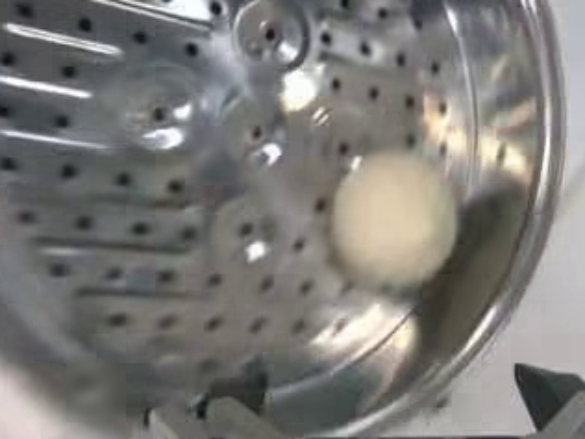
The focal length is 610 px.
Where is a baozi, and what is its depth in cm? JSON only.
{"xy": [395, 219], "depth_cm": 32.6}
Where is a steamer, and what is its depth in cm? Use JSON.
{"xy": [102, 130], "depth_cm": 28.9}
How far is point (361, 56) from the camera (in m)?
0.347
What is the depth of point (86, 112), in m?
0.284
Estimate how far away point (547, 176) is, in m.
0.335
